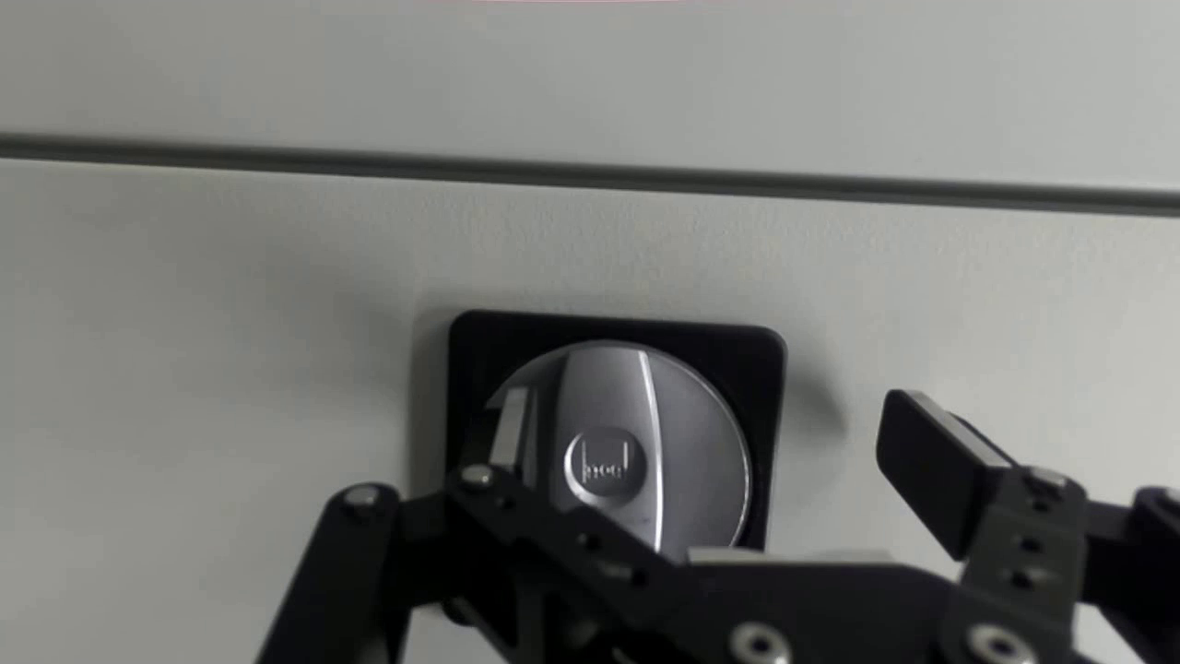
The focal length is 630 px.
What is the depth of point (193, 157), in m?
0.173
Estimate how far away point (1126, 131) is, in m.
0.159
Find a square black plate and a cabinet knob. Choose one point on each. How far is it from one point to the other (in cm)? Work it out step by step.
Square black plate: pixel (756, 355), depth ~ 16.0 cm
Cabinet knob: pixel (635, 444), depth ~ 15.5 cm
Offset in the image plane ~ 3.8 cm
Depth offset = 16.0 - 15.5 = 0.5 cm
Distance = sqrt(offset in the image plane**2 + depth offset**2) = sqrt(3.8**2 + 0.5**2) = 3.8 cm
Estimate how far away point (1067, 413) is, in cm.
16.5
